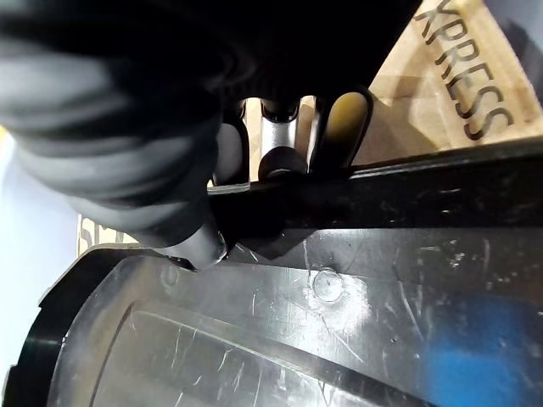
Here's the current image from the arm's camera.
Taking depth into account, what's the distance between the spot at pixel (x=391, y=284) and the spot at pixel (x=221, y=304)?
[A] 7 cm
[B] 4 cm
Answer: [A] 7 cm
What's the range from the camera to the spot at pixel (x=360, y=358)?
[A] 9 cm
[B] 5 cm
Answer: [A] 9 cm
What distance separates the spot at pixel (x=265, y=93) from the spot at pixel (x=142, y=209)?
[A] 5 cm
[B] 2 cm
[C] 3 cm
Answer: [A] 5 cm
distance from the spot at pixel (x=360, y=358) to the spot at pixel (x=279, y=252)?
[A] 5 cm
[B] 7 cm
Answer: [A] 5 cm
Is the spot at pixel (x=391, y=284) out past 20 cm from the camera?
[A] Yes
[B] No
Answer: [B] No
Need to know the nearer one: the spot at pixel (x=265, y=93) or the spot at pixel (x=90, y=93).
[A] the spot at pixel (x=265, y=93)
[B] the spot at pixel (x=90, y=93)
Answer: [B] the spot at pixel (x=90, y=93)
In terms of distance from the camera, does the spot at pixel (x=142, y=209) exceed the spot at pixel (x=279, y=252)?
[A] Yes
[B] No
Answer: [B] No
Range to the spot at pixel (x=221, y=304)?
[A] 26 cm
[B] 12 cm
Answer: [B] 12 cm
